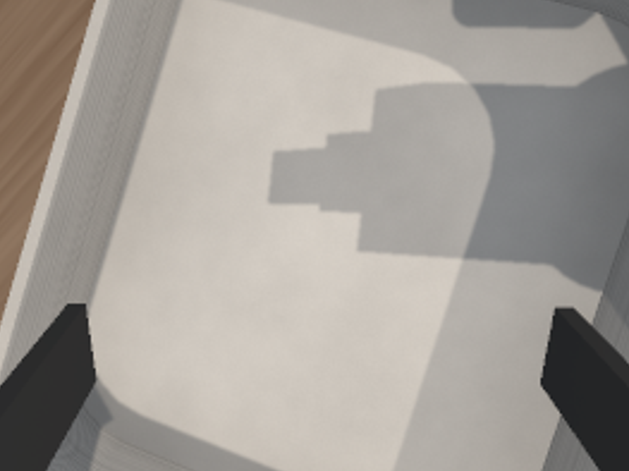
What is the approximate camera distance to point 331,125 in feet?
0.612

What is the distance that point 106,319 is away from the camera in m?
0.204

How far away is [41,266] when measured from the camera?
0.162 m

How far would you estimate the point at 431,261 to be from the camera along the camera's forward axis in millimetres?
189

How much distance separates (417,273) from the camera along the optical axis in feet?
0.623

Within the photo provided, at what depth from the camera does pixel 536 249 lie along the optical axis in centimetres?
18.5

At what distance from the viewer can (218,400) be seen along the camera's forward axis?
20.3cm

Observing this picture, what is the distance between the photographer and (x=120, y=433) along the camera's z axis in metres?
0.209
